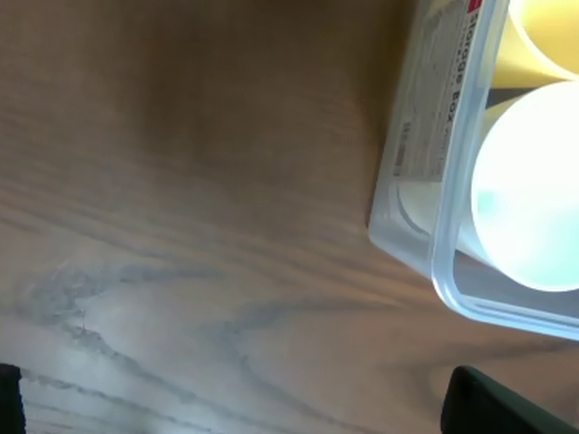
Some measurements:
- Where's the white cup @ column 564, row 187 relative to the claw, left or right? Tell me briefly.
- The white cup @ column 564, row 187 is positioned to the gripper's right.
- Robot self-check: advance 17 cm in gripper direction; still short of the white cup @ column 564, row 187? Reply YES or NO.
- NO.
